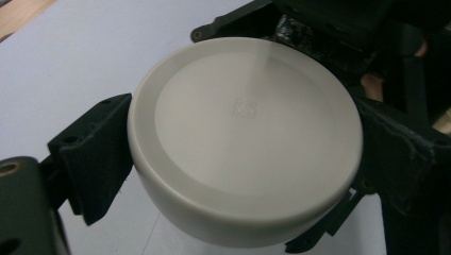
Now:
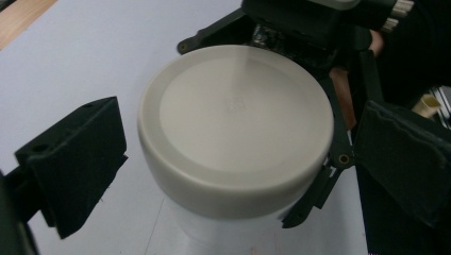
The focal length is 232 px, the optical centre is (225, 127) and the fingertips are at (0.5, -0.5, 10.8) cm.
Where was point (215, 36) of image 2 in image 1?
[234, 26]
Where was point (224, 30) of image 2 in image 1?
[245, 19]
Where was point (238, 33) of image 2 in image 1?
[260, 25]
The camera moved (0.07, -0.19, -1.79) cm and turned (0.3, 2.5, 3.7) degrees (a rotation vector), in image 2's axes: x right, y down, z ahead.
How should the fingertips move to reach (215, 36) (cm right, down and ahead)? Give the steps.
Match in image 1: (234, 26)
Lens distortion: small
With the camera's turn undone = (234, 26) rotated by (-0.3, -2.5, -3.7) degrees = (217, 27)
Shift in y = 27 - 36 = -9 px, too small to triangulate
Estimated depth ≈ 16.2 cm
Right of the camera = (x - centre x) * depth / focal length = (215 - 225) * 16.2 / 232 = -0.7 cm
Down from the camera = (y - centre y) * depth / focal length = (36 - 127) * 16.2 / 232 = -6.4 cm
Offset = (right, down, depth) - fingertips = (-0.7, -6.4, 16.2) - (0.5, -0.5, 10.8) = (-1.2, -5.9, 5.4) cm
Between the fingers? no
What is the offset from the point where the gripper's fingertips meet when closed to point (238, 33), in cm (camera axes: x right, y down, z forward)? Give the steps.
Match in image 1: (260, 25)
Lens distortion: small
With the camera's turn undone = (260, 25) rotated by (-0.3, -2.5, -3.7) degrees = (243, 25)
Shift in y = 25 - 33 = -8 px, too small to triangulate
Estimated depth ≈ 16.3 cm
Right of the camera = (x - centre x) * depth / focal length = (238 - 225) * 16.3 / 232 = 0.9 cm
Down from the camera = (y - centre y) * depth / focal length = (33 - 127) * 16.3 / 232 = -6.6 cm
Offset = (right, down, depth) - fingertips = (0.9, -6.6, 16.3) - (0.5, -0.5, 10.8) = (0.4, -6.1, 5.5) cm
Between the fingers? no
